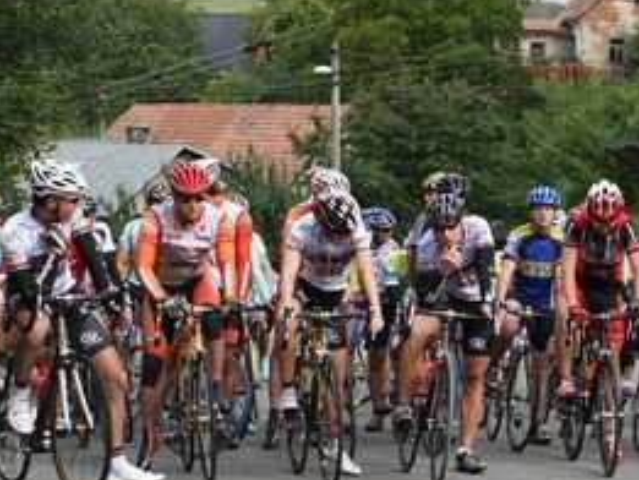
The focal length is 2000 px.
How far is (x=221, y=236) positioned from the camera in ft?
40.2

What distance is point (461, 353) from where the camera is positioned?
12705 mm

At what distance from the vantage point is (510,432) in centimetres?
1493

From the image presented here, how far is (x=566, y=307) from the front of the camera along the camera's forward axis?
13379mm

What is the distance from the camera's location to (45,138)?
2933 centimetres

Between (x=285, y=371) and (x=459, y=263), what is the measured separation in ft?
4.19

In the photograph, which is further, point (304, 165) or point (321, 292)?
point (304, 165)

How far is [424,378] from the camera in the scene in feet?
40.1

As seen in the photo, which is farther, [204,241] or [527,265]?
[527,265]

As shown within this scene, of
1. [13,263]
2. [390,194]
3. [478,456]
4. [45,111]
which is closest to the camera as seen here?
[13,263]

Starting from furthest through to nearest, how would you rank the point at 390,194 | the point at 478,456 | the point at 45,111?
the point at 390,194 > the point at 45,111 > the point at 478,456

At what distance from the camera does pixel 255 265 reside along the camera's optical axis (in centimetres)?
1602

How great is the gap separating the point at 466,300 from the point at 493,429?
11.0 ft

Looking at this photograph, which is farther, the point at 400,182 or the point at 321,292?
the point at 400,182

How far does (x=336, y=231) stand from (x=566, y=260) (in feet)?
6.42

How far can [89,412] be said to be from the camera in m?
10.5

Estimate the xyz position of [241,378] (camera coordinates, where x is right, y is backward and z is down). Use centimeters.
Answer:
(-51, -1328, 91)

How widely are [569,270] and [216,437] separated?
2876mm

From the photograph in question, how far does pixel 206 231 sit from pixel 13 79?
17.2 m

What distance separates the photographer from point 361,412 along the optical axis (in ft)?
58.5

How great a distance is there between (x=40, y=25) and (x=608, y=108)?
46.8 m

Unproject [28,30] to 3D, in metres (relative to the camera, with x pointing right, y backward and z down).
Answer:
(-4.35, -30.59, -3.14)

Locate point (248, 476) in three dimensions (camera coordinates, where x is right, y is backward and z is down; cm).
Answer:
(-43, -1233, 145)
